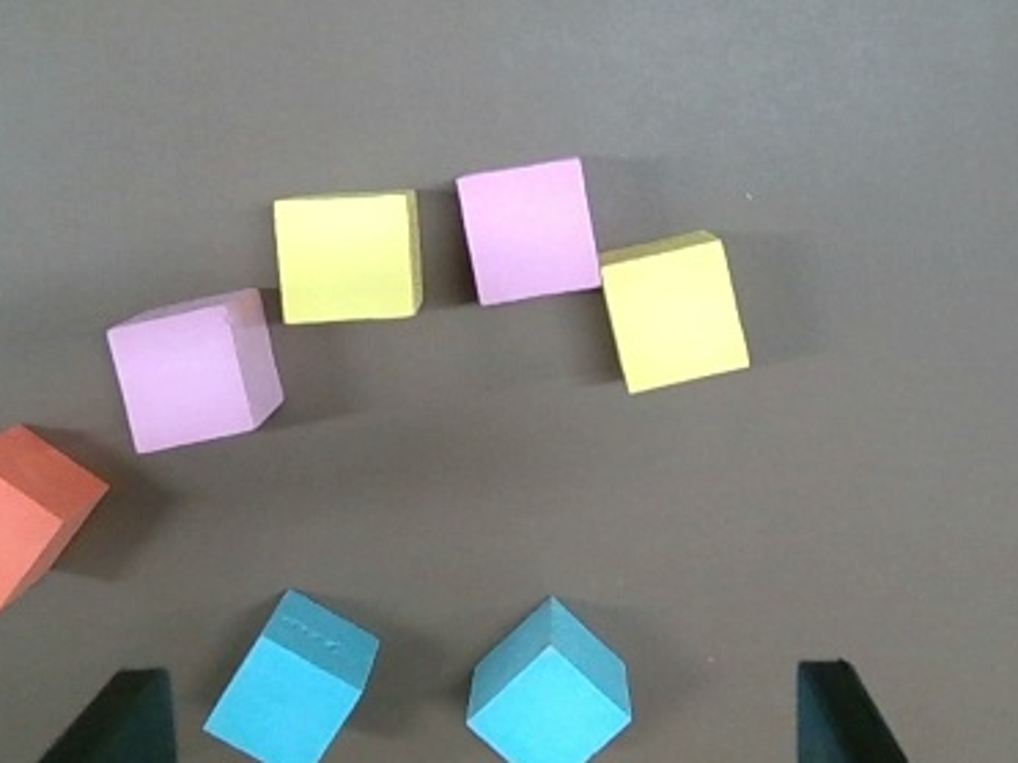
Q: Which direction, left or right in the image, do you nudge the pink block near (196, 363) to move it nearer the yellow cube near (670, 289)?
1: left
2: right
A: 2
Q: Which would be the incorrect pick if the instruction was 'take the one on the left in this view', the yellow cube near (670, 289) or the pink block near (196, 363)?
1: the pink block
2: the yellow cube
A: 2
